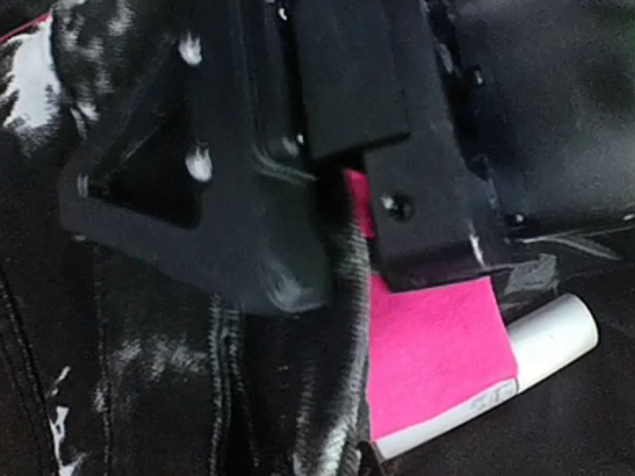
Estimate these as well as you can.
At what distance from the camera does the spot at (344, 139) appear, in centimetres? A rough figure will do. 8 cm
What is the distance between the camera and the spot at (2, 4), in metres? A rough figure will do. 0.23 m
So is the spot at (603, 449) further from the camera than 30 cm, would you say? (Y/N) N
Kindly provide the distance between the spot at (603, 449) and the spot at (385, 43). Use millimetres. 208 mm
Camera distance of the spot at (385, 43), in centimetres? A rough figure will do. 8 cm
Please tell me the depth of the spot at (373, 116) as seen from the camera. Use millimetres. 79 mm
